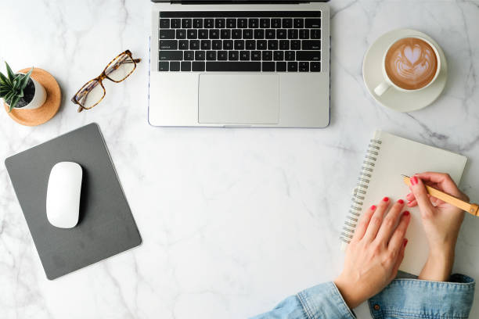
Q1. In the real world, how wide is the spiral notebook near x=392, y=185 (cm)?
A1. Somewhere near 16.5 cm.

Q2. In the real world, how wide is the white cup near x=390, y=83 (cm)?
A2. Somewhere near 8.8 cm.

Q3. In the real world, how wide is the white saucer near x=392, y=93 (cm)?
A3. Somewhere near 13.9 cm.

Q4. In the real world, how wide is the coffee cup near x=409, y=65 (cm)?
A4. Somewhere near 9.1 cm.

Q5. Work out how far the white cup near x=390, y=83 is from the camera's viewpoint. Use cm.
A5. The camera is 100.8 cm from the white cup near x=390, y=83.

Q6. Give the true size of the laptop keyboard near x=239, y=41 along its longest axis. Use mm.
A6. That's around 268 mm.

